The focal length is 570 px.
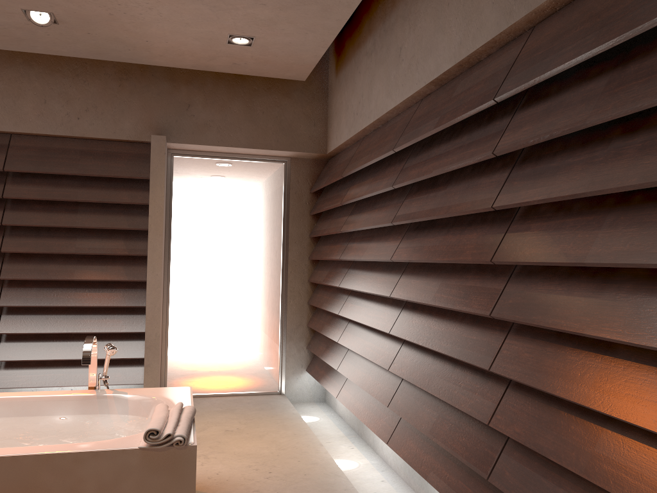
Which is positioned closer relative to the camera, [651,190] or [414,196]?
[651,190]

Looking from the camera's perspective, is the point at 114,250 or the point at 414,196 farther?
the point at 114,250

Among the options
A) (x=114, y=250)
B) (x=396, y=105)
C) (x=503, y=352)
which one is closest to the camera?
(x=503, y=352)

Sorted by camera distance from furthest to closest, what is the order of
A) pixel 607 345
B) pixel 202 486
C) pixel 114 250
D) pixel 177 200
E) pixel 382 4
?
pixel 177 200
pixel 114 250
pixel 382 4
pixel 202 486
pixel 607 345

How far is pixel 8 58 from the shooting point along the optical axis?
13.3 ft

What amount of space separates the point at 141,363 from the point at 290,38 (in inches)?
101

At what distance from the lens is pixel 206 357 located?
15.3ft

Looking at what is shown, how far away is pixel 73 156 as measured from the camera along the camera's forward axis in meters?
4.16

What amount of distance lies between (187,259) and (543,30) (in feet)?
11.1

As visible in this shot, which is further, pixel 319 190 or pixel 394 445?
pixel 319 190

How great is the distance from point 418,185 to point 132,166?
236cm

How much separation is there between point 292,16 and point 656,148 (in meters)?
2.33

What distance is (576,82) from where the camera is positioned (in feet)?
5.65

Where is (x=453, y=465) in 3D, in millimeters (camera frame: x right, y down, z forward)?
(516, 898, 2340)

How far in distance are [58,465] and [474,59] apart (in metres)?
2.18

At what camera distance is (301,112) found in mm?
4589

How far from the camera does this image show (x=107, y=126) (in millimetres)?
4219

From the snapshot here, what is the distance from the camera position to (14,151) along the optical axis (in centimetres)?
406

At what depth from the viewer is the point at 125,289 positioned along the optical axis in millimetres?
4220

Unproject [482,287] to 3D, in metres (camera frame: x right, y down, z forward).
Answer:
(0.58, 0.15, 2.14)

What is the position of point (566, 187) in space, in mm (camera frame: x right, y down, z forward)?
(681, -170, 1631)

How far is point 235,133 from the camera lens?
446cm

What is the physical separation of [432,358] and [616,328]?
123 centimetres
